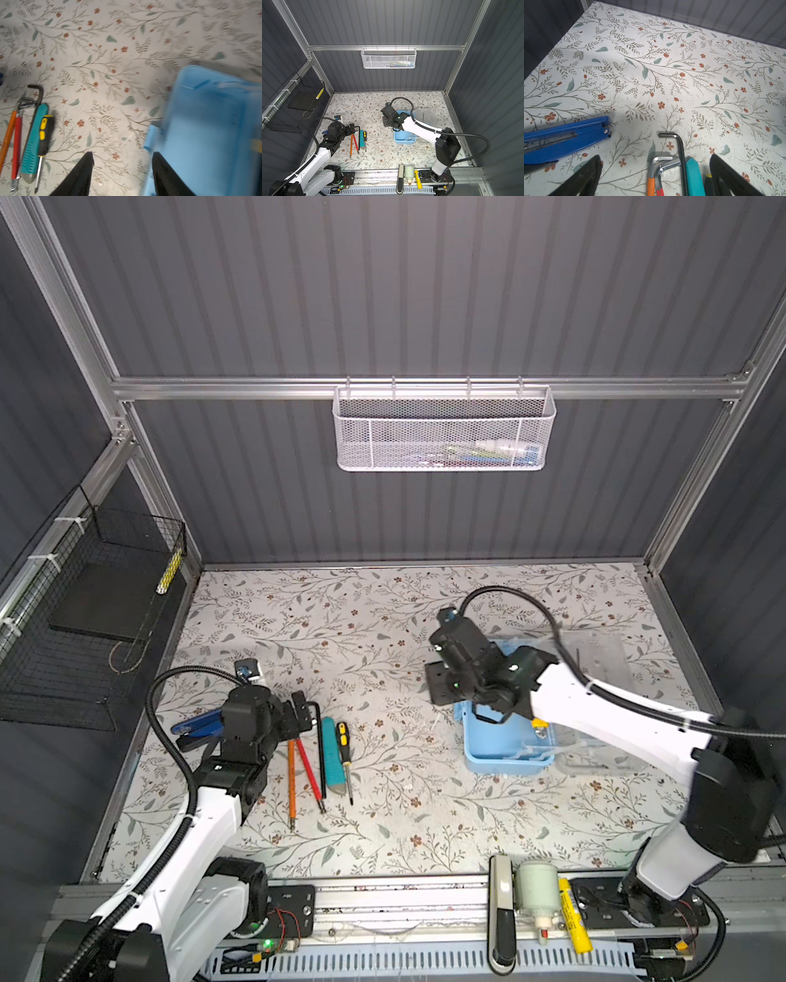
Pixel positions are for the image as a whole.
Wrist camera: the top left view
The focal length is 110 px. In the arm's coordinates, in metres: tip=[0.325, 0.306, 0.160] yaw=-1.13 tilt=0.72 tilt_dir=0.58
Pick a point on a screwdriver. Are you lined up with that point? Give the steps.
Screwdriver: pixel (45, 134)
Where the gripper would land if lowered straight down: (130, 138)
Error right in the image ≈ -0.185 m
Error up in the image ≈ 0.010 m
Image right, in the arm's axes = (cos(yaw), sin(yaw)) = (cos(-1.13), sin(-1.13)) = (0.427, -0.904)
Image up, in the arm's axes = (-sin(yaw), cos(yaw)) = (0.904, 0.427)
Move = error right · image right + error up · image up = -0.185 · (0.427, -0.904) + 0.010 · (0.904, 0.427) = (-0.070, 0.172) m
New position = tip + move = (0.325, 0.306) + (-0.070, 0.172) = (0.255, 0.478) m
Distance to move = √((-0.070)² + 0.172²) = 0.186 m
Lined up (within 0.02 m)? 0.186 ≥ 0.02, so no
